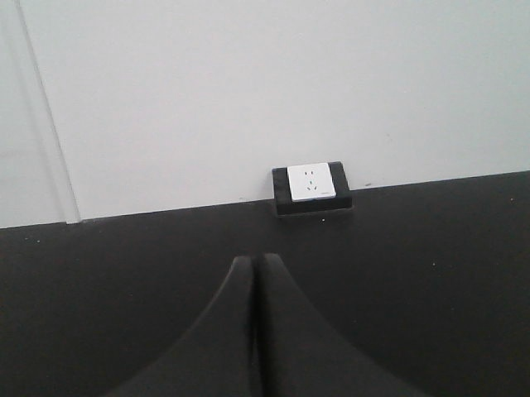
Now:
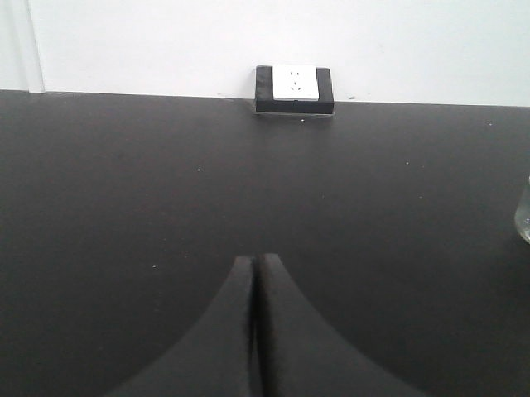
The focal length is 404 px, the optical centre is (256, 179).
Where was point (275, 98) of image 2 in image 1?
[294, 200]
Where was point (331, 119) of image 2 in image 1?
[351, 214]
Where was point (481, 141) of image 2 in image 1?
[504, 222]
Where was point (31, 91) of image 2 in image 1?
[68, 222]
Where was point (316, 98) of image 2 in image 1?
[333, 195]
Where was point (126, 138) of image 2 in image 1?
[159, 268]
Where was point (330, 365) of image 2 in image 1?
on the gripper
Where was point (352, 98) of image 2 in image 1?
[368, 185]
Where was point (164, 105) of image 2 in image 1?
[190, 220]
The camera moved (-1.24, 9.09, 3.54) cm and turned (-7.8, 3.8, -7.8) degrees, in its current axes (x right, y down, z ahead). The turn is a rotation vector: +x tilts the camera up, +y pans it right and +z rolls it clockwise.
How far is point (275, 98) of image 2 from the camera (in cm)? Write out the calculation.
Same point in image 1: (294, 200)
Lens distortion: small
Corrected for the turn = (294, 200) rotated by (7.8, -3.8, 7.8) degrees = (268, 148)
Disparity in y = 148 - 98 = 50 px
Pixels from centre = 148 - 179 = -31 px
Depth = (focal length * move down - pixels from centre * move ahead) / disparity = (404 * 9.09 - (-31) * 3.54) / 50 = (3672.36 - (-109.74)) / 50 = 3782.1 / 50 = 75.6 cm
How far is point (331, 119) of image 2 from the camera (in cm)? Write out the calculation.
Same point in image 1: (351, 214)
Lens distortion: small
Corrected for the turn = (351, 214) rotated by (7.8, -3.8, 7.8) degrees = (321, 169)
Disparity in y = 169 - 119 = 50 px
Pixels from centre = 169 - 179 = -10 px
Depth = (focal length * move down - pixels from centre * move ahead) / disparity = (404 * 9.09 - (-10) * 3.54) / 50 = (3672.36 - (-35.4)) / 50 = 3707.76 / 50 = 74.2 cm
